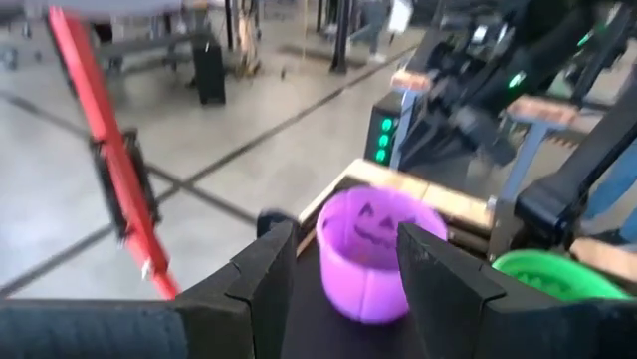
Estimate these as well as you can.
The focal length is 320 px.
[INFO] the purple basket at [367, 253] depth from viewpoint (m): 0.6
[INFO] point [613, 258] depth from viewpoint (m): 0.6
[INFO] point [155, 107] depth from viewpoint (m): 3.1
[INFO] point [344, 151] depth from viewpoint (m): 2.7
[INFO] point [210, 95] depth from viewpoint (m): 3.2
